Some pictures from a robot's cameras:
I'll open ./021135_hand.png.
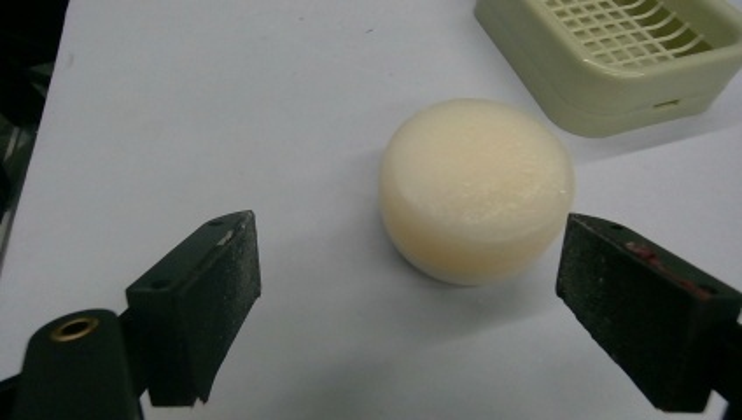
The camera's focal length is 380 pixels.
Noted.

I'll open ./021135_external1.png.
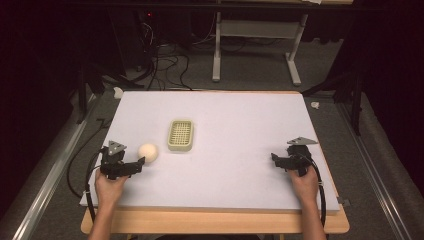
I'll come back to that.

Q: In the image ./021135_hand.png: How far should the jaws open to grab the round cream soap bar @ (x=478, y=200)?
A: About 2.6 in
